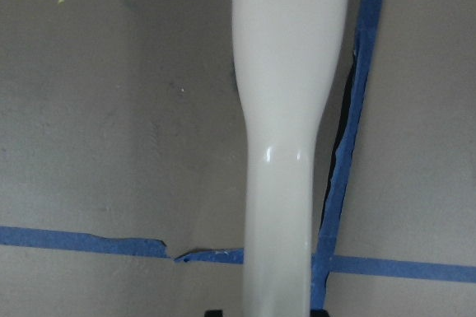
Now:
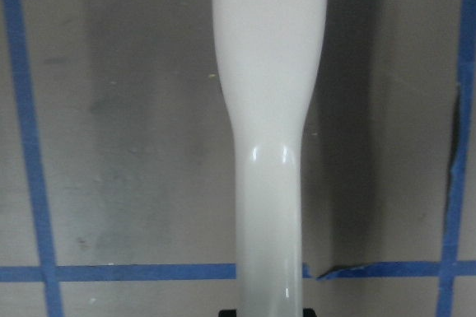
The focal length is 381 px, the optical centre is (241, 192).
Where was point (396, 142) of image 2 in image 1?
hidden
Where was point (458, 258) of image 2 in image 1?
[335, 253]
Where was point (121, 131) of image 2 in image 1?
out of view
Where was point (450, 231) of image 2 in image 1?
[329, 222]
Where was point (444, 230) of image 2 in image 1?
[322, 220]
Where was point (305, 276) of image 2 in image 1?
[161, 254]
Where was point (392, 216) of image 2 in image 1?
hidden
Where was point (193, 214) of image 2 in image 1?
[28, 167]
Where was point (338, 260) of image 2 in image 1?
[200, 240]
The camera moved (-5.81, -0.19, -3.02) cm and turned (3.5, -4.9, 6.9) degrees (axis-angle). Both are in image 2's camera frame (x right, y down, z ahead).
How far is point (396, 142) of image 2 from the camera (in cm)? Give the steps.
Same point in image 1: hidden, so can't triangulate
Depth by eye: about 21.1 cm
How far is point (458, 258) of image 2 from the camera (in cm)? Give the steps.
Same point in image 1: (335, 253)
Lens distortion: small
Without the rotation = (335, 253) rotated by (-3.5, 4.9, -6.9) degrees = (380, 265)
Shift in x = 380 - 458 = -78 px
Pixels from centre = 380 - 241 = 139 px
Depth = (focal length * move right - pixels from centre * move ahead) / shift = (381 * (-5.81) - 139 * (-3.02)) / (-78) = (-2213.61 - (-419.78)) / (-78) = -1793.83 / (-78) = 23.0 cm
